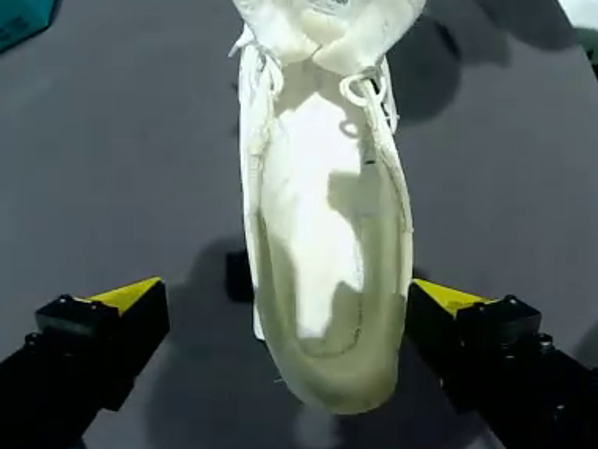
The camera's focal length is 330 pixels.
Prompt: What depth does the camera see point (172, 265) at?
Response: About 0.235 metres from the camera.

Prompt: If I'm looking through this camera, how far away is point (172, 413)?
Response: Roughly 0.230 metres from the viewpoint.

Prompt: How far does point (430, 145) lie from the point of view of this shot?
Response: Estimated at 0.239 metres.

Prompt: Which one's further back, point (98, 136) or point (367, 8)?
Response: It's point (98, 136).

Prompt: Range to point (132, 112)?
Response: 0.240 metres, roughly.

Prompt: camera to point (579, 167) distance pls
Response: The camera is 0.238 metres from point (579, 167).

